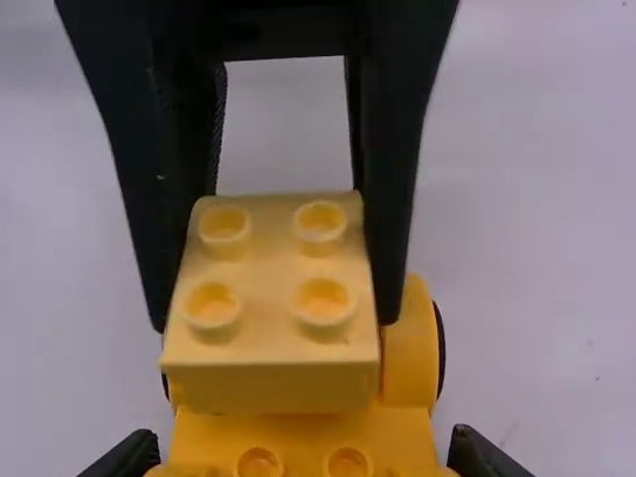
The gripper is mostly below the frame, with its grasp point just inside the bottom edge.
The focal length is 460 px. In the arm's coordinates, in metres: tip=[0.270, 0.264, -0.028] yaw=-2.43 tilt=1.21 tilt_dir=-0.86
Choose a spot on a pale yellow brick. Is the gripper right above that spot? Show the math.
Pale yellow brick: at (275, 317)
Spot straight below the gripper: (301, 454)
Error right in the image ~ -0.004 m
Error up in the image ~ 0.007 m
Image right, in the arm's axes = (cos(yaw), sin(yaw)) = (cos(-2.43), sin(-2.43)) = (-0.757, -0.653)
Image up, in the arm's axes = (-sin(yaw), cos(yaw)) = (0.653, -0.757)
Move = error right * image right + error up * image up = -0.004 * (-0.757, -0.653) + 0.007 * (0.653, -0.757) = (0.008, -0.003) m
Target = tip + move = (0.270, 0.264) + (0.008, -0.003) = (0.278, 0.261) m
Length of the move = sqrt(0.008**2 + (-0.003)**2) = 0.009 m
Lined up (within 0.02 m)? 0.009 < 0.02, so yes
